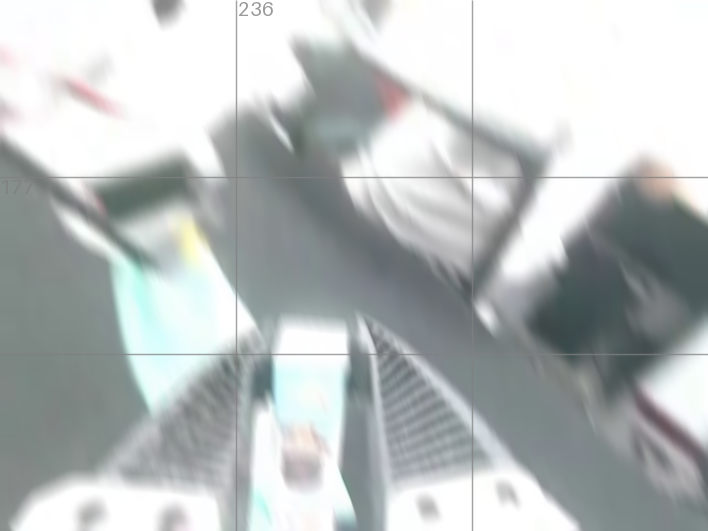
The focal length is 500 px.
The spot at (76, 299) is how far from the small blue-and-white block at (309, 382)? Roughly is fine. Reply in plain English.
Somewhere around 0.32 meters.
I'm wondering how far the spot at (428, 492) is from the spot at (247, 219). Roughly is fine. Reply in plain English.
It's about 0.46 meters.
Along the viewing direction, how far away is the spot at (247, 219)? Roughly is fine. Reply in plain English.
It's about 0.51 meters away.
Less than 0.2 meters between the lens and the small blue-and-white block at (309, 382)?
Yes.
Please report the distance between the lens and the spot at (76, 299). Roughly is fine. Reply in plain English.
0.38 meters, roughly.
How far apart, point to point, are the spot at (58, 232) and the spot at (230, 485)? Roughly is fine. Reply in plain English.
They're about 0.41 meters apart.
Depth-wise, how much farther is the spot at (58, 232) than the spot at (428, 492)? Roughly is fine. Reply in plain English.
It's 0.35 meters farther away.
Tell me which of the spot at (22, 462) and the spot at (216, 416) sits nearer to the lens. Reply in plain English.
Closer: the spot at (216, 416)
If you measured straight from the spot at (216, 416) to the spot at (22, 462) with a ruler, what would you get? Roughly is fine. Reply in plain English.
Around 0.27 meters, point to point.
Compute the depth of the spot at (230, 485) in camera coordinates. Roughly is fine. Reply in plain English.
That's 0.08 meters.
